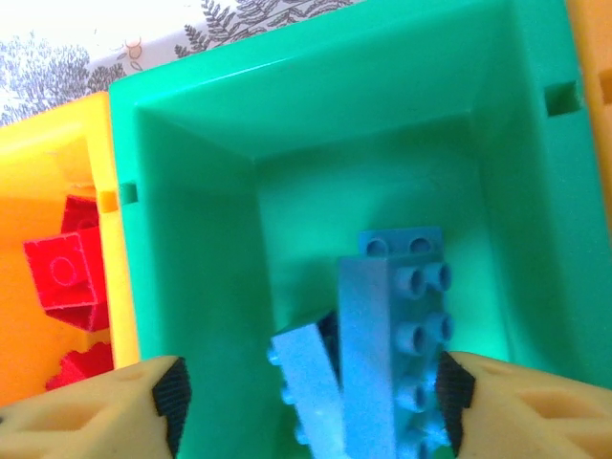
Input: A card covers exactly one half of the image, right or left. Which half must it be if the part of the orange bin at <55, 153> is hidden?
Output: left
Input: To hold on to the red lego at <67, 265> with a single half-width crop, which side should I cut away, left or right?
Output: right
